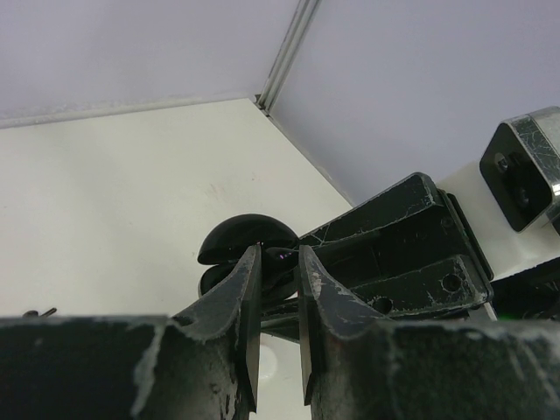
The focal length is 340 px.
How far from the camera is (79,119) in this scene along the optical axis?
2.014 ft

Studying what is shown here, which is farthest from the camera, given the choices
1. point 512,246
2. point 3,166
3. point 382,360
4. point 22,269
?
point 3,166

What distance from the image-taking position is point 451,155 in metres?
0.672

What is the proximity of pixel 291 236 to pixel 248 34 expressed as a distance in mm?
712

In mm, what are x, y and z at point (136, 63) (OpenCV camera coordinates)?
(-273, -267, 619)

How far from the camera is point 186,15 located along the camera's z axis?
0.612m

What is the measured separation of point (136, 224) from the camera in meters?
0.530

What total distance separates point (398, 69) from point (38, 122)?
67.1cm

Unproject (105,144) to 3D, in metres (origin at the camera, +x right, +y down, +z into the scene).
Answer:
(-0.321, -0.115, 0.604)

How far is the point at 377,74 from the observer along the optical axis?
71.9cm

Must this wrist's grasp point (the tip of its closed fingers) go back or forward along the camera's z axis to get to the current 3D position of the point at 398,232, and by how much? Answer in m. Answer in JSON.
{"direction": "forward", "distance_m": 0.037}

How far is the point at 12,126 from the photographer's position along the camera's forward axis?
0.547 metres

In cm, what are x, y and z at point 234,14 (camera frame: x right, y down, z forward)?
(-10.1, -39.2, 68.0)

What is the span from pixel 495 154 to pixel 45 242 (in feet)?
1.709

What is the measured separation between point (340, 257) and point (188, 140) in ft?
1.895

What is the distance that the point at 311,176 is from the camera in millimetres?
793

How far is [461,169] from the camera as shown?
0.181 meters

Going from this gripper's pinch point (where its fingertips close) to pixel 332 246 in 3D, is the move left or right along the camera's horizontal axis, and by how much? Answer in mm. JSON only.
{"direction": "right", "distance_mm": 27}

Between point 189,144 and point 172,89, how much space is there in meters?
0.136

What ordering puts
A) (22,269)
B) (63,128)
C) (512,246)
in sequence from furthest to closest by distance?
1. (63,128)
2. (22,269)
3. (512,246)

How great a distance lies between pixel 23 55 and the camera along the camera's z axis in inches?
19.34

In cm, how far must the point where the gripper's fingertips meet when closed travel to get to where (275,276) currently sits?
1.2

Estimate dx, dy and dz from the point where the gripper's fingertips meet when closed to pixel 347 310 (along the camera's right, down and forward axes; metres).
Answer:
(0.017, 0.005, -0.069)

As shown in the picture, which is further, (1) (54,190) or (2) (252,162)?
(2) (252,162)

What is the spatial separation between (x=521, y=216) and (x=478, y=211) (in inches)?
0.92

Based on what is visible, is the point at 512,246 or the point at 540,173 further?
the point at 512,246

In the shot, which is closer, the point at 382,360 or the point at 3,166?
the point at 382,360
